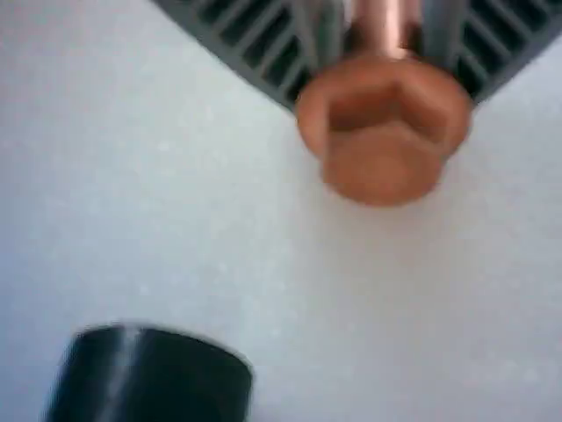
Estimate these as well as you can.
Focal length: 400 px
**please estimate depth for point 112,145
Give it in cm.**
10.2 cm

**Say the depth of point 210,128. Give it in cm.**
9.9 cm

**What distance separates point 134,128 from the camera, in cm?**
9.9 cm

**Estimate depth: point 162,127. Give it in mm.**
99 mm

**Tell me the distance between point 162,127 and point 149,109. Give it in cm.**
0.5 cm

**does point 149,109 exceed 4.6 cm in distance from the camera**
Yes

